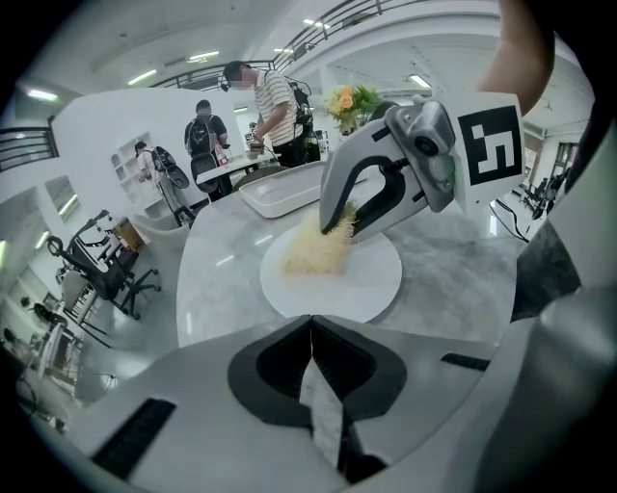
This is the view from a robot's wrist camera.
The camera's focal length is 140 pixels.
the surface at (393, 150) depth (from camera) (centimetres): 9.7
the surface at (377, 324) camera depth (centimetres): 11.1
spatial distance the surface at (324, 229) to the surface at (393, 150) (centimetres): 9.6
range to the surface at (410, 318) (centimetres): 10.9
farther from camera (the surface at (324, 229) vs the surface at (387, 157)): surface at (324, 229)
